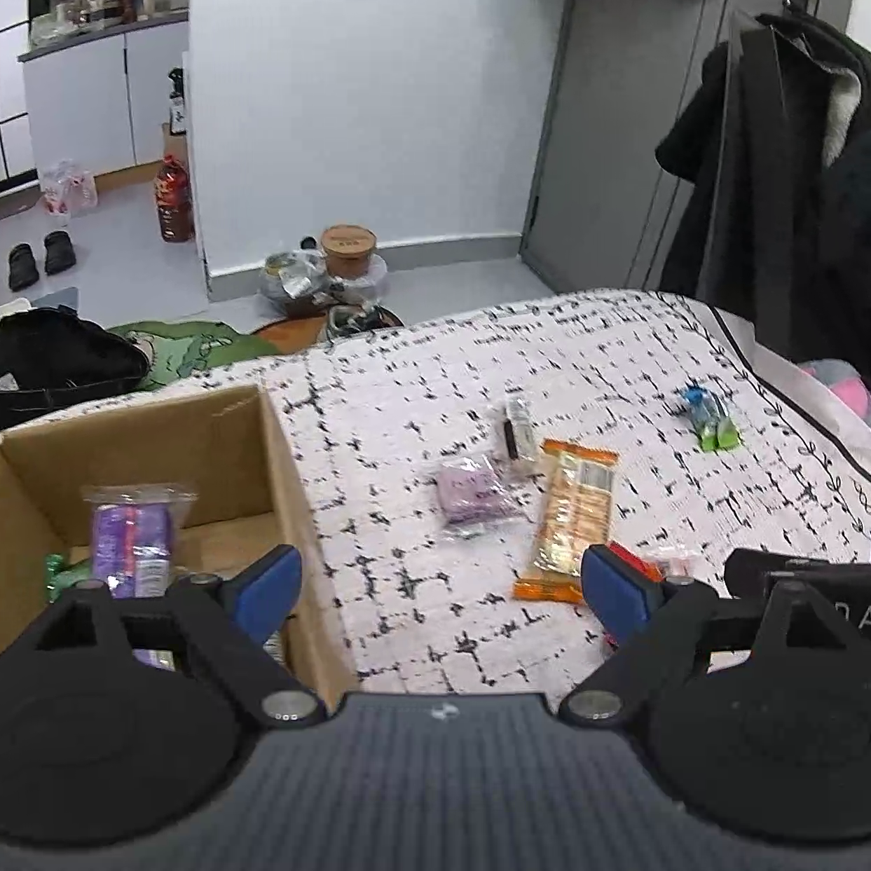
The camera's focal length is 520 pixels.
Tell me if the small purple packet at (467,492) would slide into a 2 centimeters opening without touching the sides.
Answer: no
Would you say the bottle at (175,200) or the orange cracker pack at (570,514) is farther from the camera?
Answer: the bottle
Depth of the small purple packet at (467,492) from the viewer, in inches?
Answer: roughly 11.7 inches
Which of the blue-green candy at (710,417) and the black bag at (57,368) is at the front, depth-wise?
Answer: the blue-green candy
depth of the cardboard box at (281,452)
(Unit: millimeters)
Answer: roughly 229 millimeters
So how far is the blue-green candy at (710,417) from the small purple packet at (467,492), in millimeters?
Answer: roughly 197 millimeters
